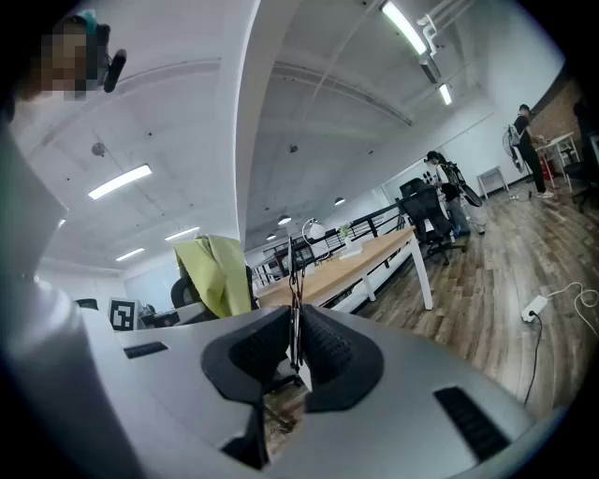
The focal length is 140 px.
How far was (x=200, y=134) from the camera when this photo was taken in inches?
73.23

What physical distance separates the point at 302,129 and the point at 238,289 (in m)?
3.458

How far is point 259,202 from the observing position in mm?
4782

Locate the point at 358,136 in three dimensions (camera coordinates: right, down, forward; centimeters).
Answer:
(168.3, -296.0, 349.6)

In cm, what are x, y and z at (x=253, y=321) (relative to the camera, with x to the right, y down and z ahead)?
(-2.8, 5.0, 7.2)

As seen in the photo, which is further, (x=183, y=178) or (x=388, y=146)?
(x=388, y=146)

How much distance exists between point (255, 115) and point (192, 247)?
125.0cm

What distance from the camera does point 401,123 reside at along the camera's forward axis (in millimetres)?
3294

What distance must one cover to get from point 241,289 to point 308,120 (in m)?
3.426

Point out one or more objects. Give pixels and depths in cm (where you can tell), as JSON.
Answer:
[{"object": "thin black wire", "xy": [291, 280]}, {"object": "table", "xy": [365, 262], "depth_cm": 70.7}]

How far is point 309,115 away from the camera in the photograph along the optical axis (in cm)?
244.0

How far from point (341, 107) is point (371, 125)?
1.390 m

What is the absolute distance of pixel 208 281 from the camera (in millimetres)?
435

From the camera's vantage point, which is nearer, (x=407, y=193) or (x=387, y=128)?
(x=407, y=193)

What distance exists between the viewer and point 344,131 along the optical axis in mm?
3186

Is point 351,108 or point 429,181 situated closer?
point 351,108

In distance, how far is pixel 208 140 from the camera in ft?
6.741

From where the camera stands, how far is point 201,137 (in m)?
1.923
